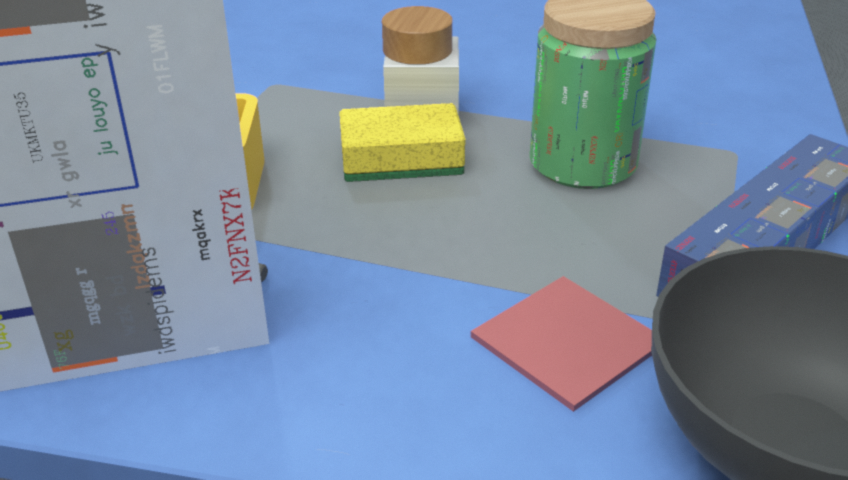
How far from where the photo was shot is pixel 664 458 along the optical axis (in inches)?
17.51

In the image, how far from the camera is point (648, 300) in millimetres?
543

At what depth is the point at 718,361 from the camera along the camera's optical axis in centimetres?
47.9

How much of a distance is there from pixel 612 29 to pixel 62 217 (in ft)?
1.120

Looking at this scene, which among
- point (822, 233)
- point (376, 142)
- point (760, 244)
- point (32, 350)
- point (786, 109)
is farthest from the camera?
point (786, 109)

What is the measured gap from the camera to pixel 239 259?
0.476 m

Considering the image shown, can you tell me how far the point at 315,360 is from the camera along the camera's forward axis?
1.649ft

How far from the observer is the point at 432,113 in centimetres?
67.3

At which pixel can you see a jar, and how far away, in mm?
[591, 90], 595 mm

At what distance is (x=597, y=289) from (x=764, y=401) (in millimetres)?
120

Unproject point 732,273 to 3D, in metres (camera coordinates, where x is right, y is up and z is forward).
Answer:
(0.160, -0.017, 0.479)

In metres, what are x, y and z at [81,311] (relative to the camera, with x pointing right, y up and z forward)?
(-0.174, -0.036, 0.469)

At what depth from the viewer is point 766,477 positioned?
1.230 feet

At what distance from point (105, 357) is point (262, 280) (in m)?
0.106

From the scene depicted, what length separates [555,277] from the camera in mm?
562

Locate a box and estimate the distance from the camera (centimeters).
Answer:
(771, 208), 55.4 centimeters

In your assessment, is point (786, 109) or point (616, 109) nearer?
point (616, 109)

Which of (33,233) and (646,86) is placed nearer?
(33,233)

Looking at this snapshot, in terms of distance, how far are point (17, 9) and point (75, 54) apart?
0.028 metres
